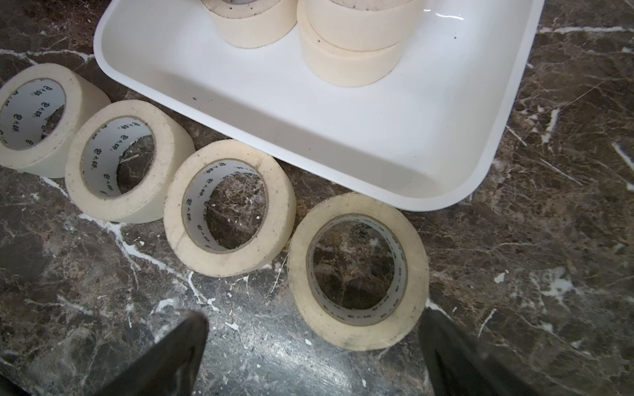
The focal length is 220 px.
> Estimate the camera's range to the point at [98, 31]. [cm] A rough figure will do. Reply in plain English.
Its depth is about 20 cm.
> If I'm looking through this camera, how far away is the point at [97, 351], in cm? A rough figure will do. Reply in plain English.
Looks like 22 cm.
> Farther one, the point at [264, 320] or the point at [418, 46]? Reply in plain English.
Probably the point at [418, 46].
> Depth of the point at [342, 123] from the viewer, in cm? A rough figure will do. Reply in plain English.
Somewhere near 24 cm.
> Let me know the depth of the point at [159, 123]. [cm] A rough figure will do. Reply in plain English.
22 cm.
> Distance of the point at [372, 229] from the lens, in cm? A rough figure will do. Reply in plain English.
The camera is 22 cm from the point at [372, 229].
